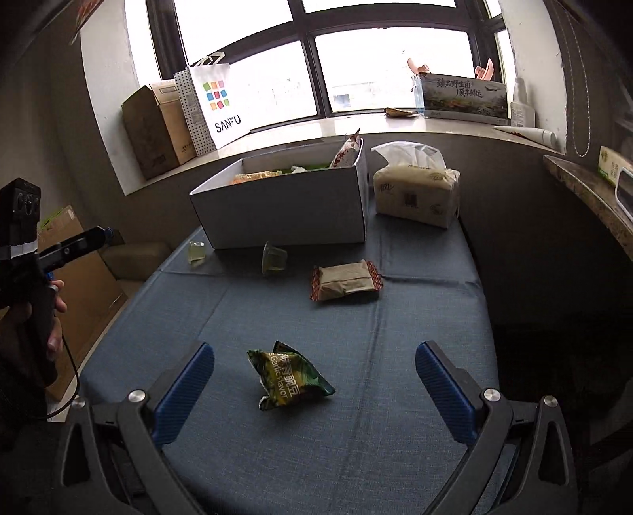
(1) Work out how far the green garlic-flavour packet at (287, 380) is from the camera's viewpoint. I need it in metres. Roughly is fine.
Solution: 0.19 metres
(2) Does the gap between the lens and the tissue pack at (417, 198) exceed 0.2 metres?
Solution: Yep
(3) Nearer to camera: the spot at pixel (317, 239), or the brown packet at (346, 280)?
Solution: The brown packet at (346, 280)
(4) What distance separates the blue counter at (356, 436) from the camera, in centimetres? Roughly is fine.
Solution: 17 centimetres
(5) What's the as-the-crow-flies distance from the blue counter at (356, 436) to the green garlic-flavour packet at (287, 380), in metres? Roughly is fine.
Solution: 0.08 metres
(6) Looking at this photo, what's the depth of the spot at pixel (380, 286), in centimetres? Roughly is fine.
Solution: 27 centimetres
